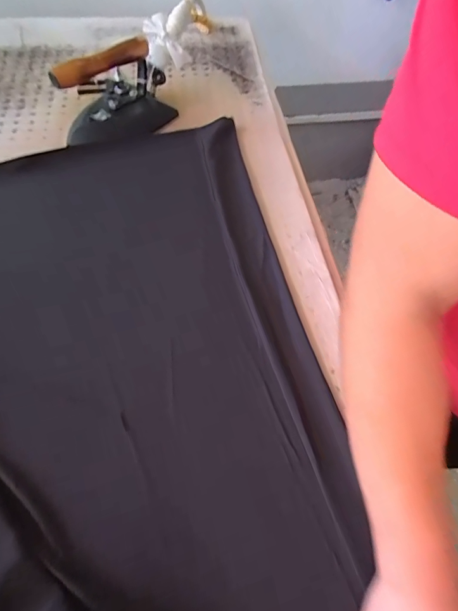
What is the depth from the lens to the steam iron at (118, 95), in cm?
58.1
